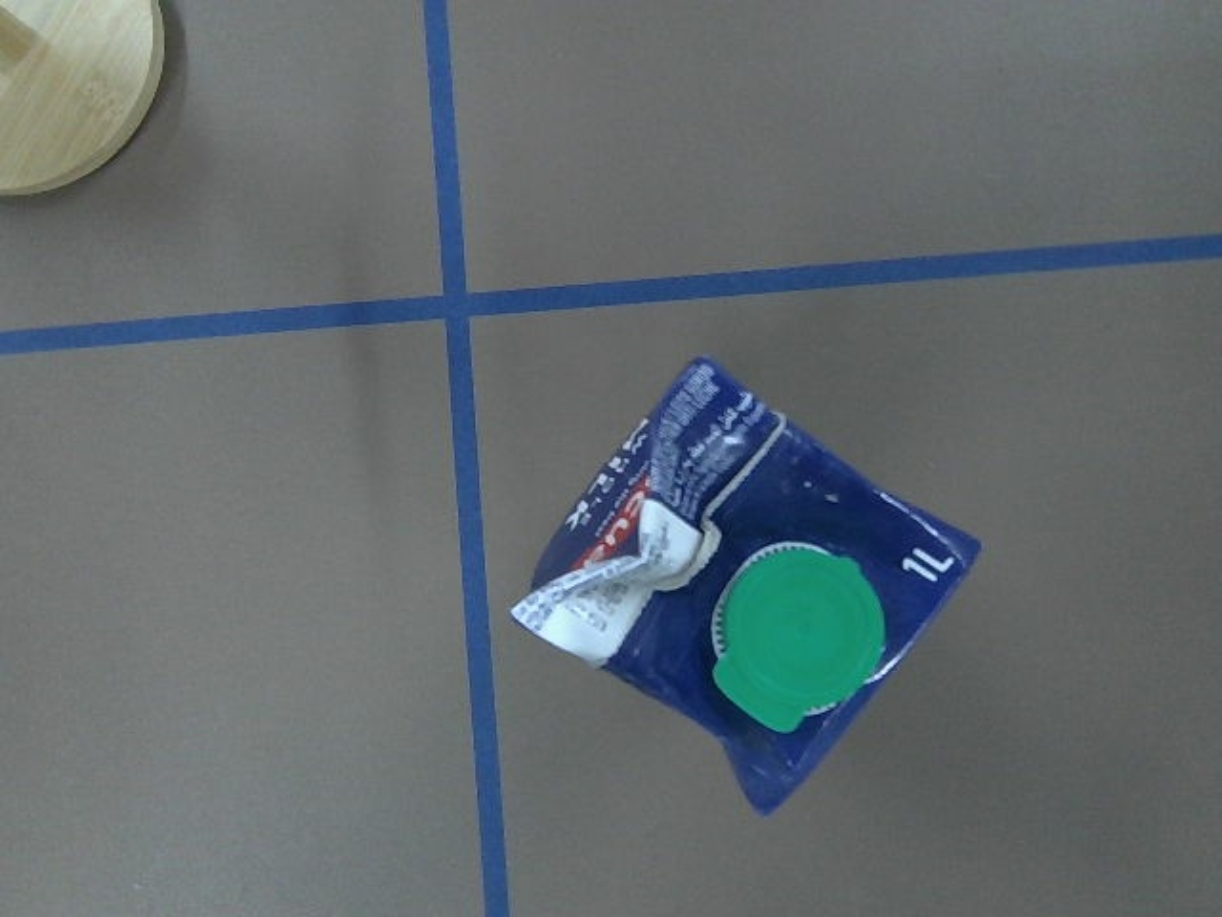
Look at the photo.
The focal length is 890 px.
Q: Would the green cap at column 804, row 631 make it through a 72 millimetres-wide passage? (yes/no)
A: Yes.
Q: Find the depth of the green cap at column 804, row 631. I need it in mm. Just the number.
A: 171
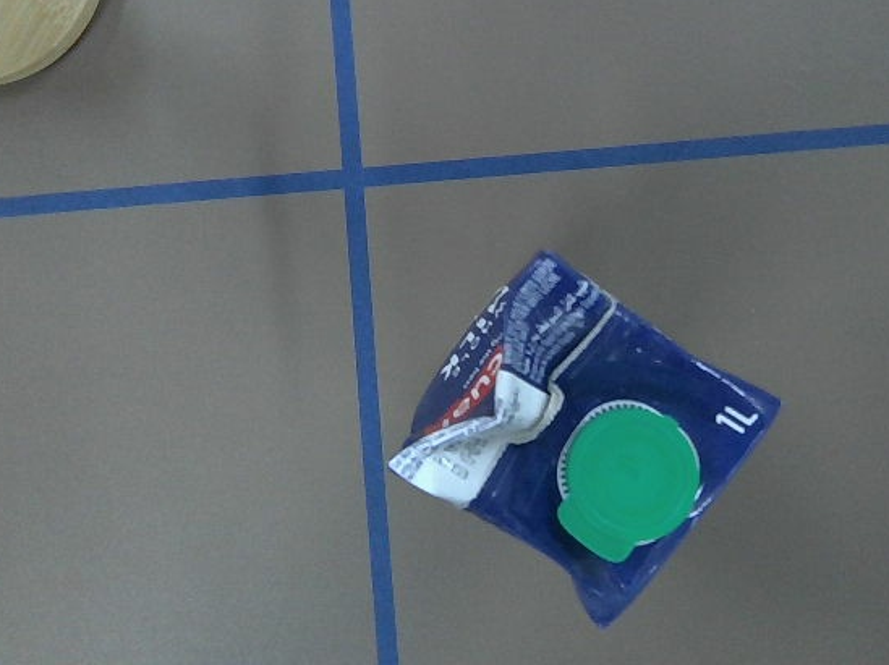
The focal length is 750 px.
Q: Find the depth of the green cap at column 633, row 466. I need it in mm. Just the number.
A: 175
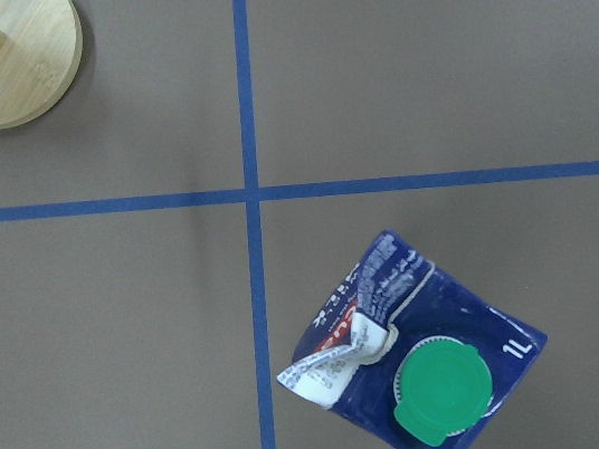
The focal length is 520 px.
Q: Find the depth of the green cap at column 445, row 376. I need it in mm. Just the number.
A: 175
